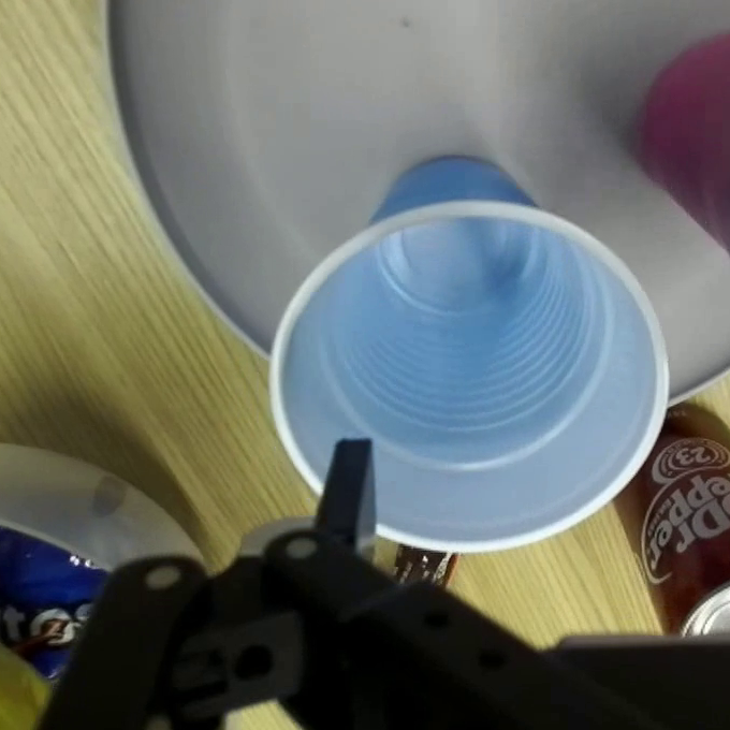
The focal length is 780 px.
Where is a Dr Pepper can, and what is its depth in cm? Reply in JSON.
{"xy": [710, 514], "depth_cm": 26.3}
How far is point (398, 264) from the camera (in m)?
0.29
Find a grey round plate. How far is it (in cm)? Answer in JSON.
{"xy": [236, 140], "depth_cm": 26.8}
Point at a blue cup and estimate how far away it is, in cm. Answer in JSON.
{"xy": [472, 366], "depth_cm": 26.1}
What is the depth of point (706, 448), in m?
0.30
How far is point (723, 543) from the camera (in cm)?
25.1
